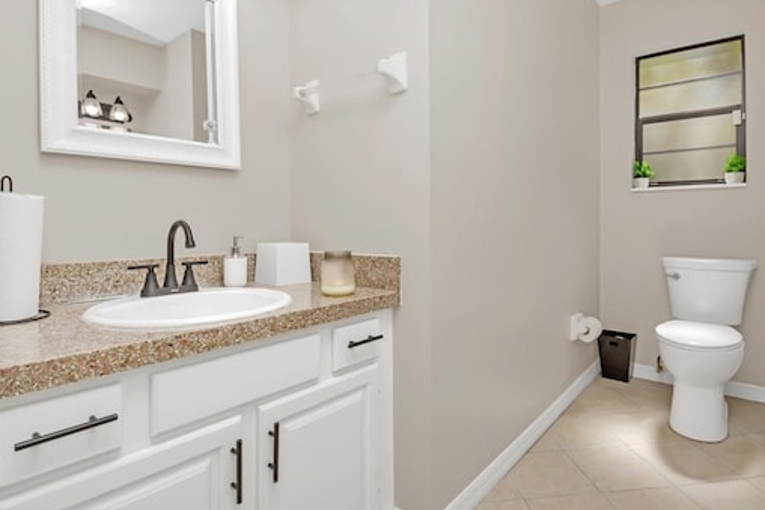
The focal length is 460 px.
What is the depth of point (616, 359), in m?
2.84
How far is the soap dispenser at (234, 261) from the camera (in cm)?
161.7
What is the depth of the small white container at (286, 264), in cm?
170.8
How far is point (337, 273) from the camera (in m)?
1.45
